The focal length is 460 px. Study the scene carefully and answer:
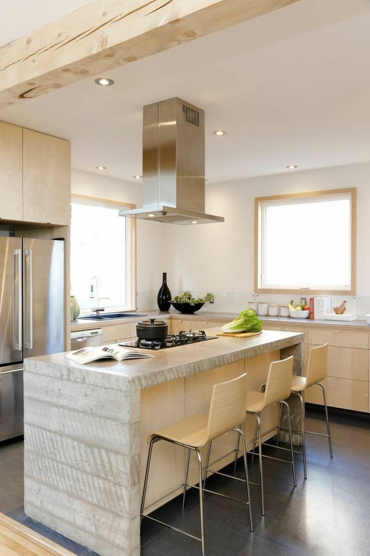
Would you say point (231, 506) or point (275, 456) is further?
point (275, 456)

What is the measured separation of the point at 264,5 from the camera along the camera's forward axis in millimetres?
1734

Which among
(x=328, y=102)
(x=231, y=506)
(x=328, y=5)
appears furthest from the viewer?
(x=328, y=102)

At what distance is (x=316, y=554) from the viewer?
230cm

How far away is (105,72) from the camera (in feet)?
9.19

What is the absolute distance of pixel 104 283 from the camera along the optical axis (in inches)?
229

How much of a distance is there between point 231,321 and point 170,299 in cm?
121

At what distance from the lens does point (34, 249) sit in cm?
397

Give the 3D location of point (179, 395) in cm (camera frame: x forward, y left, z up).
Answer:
(283, 3, -72)

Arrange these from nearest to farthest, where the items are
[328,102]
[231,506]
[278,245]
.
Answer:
[231,506] < [328,102] < [278,245]

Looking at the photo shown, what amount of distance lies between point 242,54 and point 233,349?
178 cm

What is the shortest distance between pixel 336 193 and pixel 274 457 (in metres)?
3.09

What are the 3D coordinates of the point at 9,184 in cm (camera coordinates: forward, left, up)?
(379, 146, 78)

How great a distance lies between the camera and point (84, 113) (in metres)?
3.58

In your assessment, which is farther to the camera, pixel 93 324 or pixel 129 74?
pixel 93 324

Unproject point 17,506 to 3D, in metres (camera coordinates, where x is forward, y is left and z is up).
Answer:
(2.77, 1.01, -1.38)

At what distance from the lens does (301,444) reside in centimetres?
381

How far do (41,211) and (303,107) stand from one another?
236cm

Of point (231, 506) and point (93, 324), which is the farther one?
point (93, 324)

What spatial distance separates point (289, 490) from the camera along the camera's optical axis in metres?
2.99

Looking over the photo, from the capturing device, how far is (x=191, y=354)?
2.78m

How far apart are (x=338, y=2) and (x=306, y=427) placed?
348 cm

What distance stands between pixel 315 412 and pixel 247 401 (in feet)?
6.93
